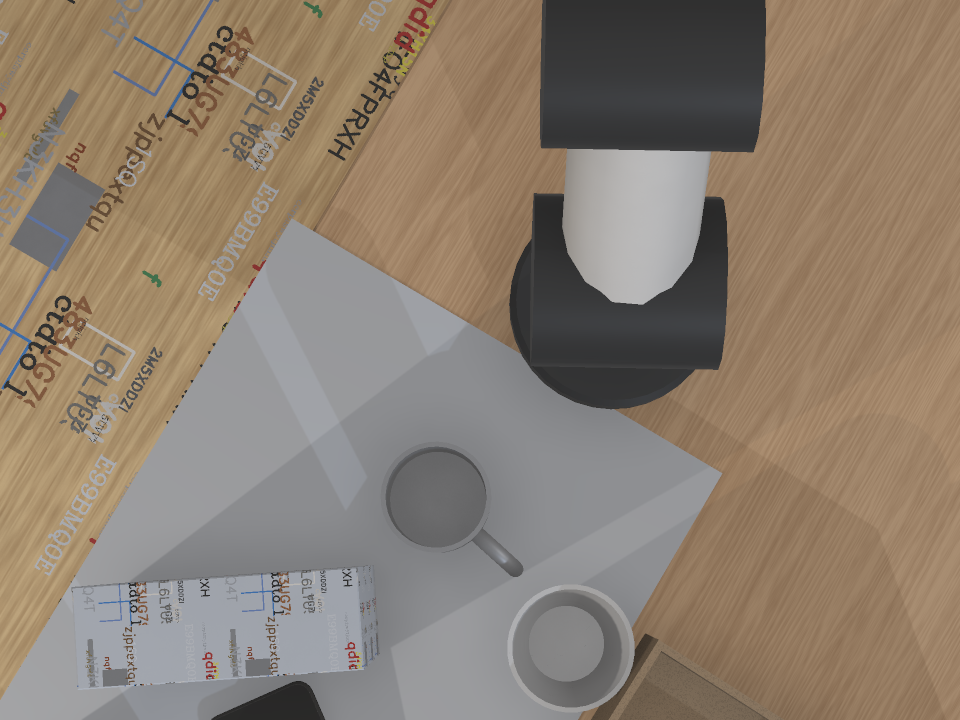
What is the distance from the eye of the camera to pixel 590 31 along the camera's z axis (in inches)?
48.44

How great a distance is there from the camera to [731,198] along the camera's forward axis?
1.604 metres

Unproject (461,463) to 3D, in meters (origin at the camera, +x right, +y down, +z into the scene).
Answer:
(-0.012, 0.066, 1.586)

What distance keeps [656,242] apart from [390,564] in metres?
0.337

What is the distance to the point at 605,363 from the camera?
1437 millimetres

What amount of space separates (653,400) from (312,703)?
288mm

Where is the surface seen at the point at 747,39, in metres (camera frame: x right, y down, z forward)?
(0.132, -0.158, 1.230)

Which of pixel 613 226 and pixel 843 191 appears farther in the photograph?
pixel 843 191

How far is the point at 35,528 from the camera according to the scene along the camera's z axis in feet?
7.838

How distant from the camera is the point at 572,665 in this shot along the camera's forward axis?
157.6 centimetres

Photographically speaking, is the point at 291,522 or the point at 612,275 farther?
the point at 291,522

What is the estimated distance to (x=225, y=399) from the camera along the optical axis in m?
1.593

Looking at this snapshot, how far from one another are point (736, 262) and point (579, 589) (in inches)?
9.72

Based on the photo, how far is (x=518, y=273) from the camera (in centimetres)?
156.5

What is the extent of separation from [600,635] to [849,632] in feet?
0.519

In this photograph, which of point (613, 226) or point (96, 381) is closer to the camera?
point (613, 226)

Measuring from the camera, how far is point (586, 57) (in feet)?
4.036
